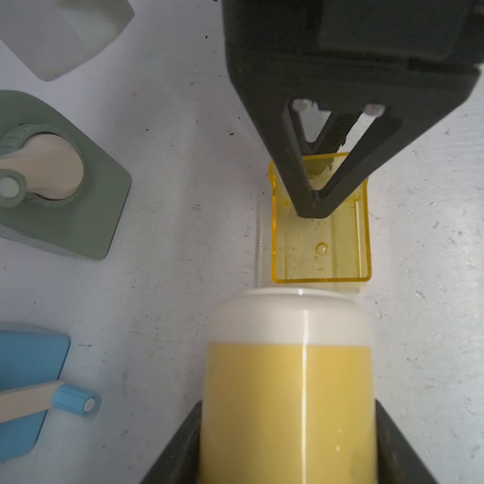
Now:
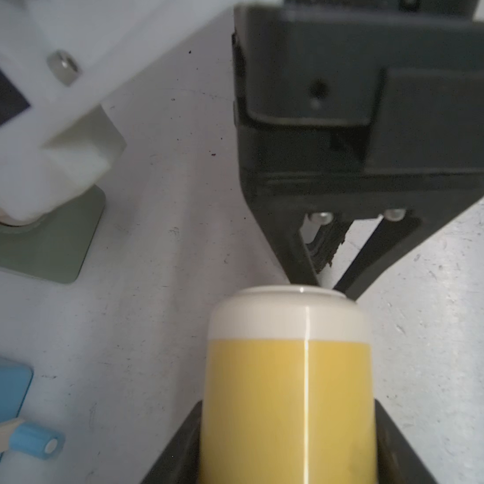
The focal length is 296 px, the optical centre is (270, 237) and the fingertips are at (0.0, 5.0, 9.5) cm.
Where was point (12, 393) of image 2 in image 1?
[53, 358]
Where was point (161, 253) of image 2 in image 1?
[184, 229]
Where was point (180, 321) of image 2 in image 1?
[204, 292]
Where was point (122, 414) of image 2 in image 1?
[152, 378]
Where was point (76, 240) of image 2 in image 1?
[106, 217]
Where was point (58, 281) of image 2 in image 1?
[90, 257]
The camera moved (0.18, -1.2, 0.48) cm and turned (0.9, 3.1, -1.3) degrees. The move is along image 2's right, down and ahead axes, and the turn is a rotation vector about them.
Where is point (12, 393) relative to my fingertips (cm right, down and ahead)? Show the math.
Match in image 1: (53, 358)
Lens distortion: small
Corrected for the turn = (53, 358) rotated by (-0.9, -3.1, 1.3) degrees = (23, 363)
Shift in y = 363 − 393 = -30 px
Pixels from centre = 363 − 237 = 126 px
Depth = (focal length × move down − pixels from centre × move ahead) / shift = (296 × (-1.2) − 126 × 0.48) / (-30) = (-355.2 − 60.48) / (-30) = -415.68 / (-30) = 13.9 cm
Right of the camera ≈ -12.2 cm
Down from the camera ≈ 6.8 cm
From the fingertips = (right, down, depth) − fingertips = (-12.2, 6.8, 13.9) − (0.0, 5.0, 9.5) = (-12.2, 1.8, 4.4) cm
Would the fingertips close on that exact spot? no
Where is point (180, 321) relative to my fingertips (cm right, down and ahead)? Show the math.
Match in image 1: (204, 292)
Lens distortion: small
Corrected for the turn = (204, 292) rotated by (-0.9, -3.1, 1.3) degrees = (185, 296)
Shift in y = 296 − 321 = -25 px
Pixels from centre = 296 − 237 = 59 px
Depth = (focal length × move down − pixels from centre × move ahead) / shift = (296 × (-1.2) − 59 × 0.48) / (-25) = (-355.2 − 28.32) / (-25) = -383.52 / (-25) = 15.3 cm
Right of the camera ≈ -4.7 cm
Down from the camera ≈ 4.1 cm
From the fingertips = (right, down, depth) − fingertips = (-4.7, 4.1, 15.3) − (0.0, 5.0, 9.5) = (-4.7, -0.9, 5.8) cm
Would the fingertips close on that exact spot? no
